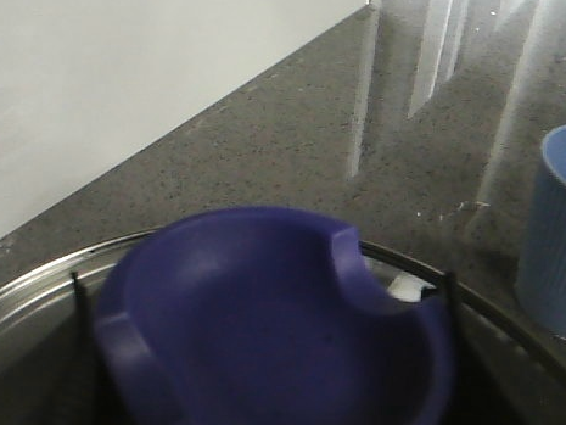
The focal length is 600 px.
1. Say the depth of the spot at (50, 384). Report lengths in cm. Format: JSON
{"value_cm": 8}
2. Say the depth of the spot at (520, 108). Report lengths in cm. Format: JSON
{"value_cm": 55}
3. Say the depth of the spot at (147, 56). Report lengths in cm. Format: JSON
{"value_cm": 43}
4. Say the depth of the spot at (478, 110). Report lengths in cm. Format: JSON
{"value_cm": 55}
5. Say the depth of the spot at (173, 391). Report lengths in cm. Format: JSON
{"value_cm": 9}
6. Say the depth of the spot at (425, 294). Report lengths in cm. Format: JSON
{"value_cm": 21}
